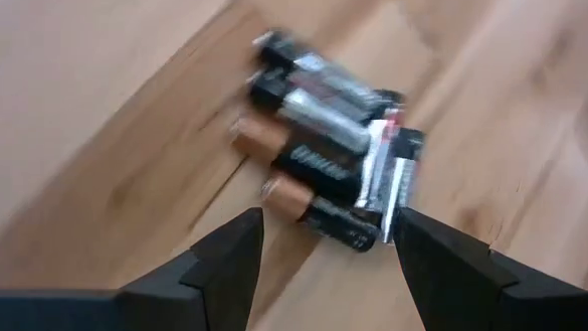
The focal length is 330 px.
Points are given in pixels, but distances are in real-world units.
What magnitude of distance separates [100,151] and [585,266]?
0.270 meters

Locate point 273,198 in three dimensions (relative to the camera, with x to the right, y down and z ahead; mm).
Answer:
(-7, 12, 119)

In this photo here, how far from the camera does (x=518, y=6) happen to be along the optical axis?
0.168 meters

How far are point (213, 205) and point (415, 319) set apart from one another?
0.109 metres

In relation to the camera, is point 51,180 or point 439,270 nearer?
point 439,270

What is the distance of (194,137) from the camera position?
0.114m

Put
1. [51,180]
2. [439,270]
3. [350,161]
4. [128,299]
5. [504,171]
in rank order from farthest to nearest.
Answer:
[504,171] > [350,161] > [51,180] > [439,270] > [128,299]

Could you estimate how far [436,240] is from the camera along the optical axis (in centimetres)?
7.9

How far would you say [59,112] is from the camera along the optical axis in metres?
0.100

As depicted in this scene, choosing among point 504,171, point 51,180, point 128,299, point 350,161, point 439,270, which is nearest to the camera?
point 128,299

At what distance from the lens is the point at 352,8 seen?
13.3 cm

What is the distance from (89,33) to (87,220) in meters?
0.058

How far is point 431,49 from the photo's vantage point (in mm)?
149

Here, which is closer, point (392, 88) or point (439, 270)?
point (439, 270)

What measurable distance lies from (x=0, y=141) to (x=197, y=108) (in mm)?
56

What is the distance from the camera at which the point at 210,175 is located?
116 millimetres

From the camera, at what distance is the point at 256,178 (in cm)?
12.2

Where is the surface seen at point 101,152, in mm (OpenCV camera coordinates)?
(-61, -4, 104)

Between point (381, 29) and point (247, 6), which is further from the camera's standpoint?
point (381, 29)

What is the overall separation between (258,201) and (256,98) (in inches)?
1.49

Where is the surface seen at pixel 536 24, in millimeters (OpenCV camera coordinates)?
(133, -78, 174)

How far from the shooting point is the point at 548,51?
7.00 inches

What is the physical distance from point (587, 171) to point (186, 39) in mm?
238
